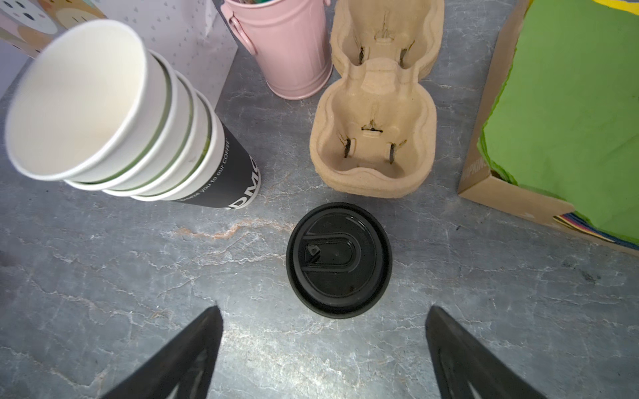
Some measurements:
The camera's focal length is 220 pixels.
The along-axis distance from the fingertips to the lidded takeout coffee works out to 7.8 centimeters.
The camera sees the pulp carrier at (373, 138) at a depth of 23.9 centimeters.
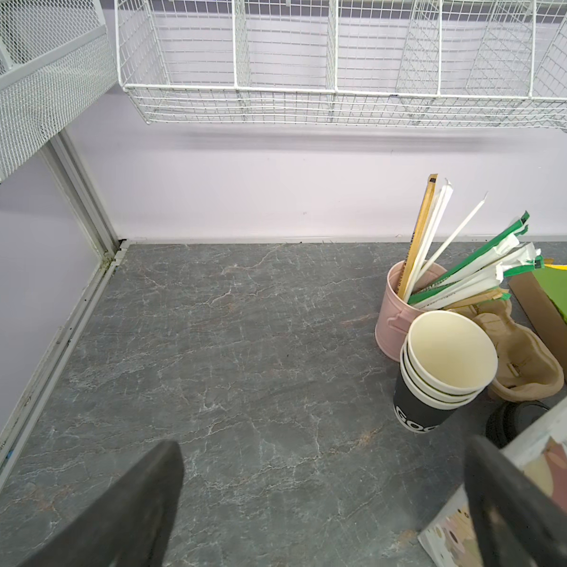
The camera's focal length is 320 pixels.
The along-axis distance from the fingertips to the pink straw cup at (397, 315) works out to 28.9 centimeters.
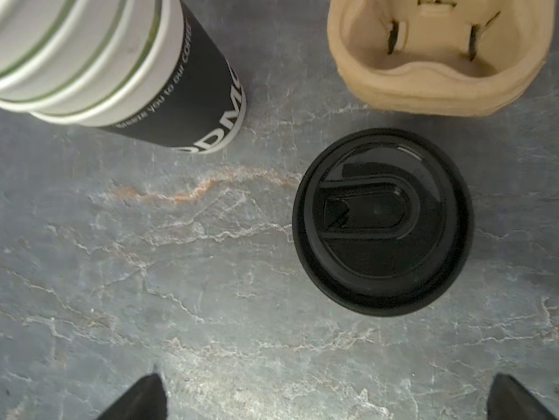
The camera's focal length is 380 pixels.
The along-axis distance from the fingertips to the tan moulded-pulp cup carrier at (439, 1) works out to 19.1 centimeters.
